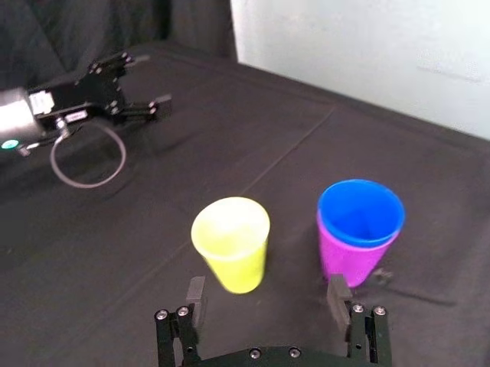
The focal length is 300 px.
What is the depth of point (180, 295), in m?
0.302
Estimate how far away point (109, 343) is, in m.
0.275
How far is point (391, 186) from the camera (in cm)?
37.4
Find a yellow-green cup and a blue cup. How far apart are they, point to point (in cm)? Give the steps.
Yellow-green cup: pixel (230, 229), depth ~ 28.8 cm
Blue cup: pixel (361, 212), depth ~ 28.0 cm
Gap in the image plane ~ 12.4 cm
Depth gap = 28.8 - 28.0 = 0.8 cm
Distance = sqrt(gap in the image plane**2 + depth gap**2) = sqrt(12.4**2 + 0.8**2) = 12.4 cm
